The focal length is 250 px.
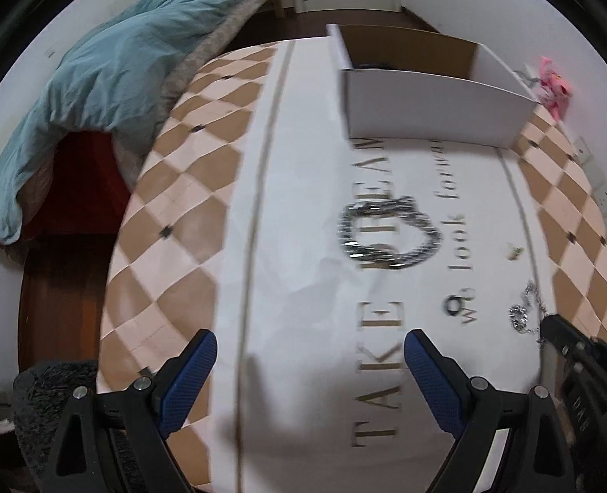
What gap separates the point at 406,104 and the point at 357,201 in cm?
9.0

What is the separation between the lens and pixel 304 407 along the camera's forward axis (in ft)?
0.425

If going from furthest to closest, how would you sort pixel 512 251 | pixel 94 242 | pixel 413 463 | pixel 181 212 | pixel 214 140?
1. pixel 94 242
2. pixel 214 140
3. pixel 181 212
4. pixel 512 251
5. pixel 413 463

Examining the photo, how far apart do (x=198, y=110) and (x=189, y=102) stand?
1.48 inches

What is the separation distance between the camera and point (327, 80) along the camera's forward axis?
24.2 cm

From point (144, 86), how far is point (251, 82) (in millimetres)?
163

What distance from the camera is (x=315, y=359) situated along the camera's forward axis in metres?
0.140

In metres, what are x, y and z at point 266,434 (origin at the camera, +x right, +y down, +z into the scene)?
(-0.024, 0.119, 0.125)

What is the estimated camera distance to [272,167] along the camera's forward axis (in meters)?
0.199

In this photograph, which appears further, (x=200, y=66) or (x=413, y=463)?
(x=200, y=66)

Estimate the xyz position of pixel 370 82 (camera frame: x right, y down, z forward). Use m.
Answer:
(0.046, -0.116, 0.143)

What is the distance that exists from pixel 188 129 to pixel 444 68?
0.311 metres

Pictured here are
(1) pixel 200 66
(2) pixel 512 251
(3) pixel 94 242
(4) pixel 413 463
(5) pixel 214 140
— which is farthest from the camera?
(3) pixel 94 242

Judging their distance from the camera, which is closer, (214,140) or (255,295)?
(255,295)

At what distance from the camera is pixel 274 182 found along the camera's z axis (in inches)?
7.56

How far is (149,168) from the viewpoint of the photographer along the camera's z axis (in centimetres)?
22.9

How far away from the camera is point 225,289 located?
0.164 meters

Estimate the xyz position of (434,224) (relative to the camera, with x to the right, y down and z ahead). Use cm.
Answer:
(9.4, -1.7, 16.2)

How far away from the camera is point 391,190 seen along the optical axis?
0.578 ft

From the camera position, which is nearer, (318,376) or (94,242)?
(318,376)

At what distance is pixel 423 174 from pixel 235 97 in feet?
0.738

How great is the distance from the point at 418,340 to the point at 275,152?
0.181 metres

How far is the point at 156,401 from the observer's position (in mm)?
57
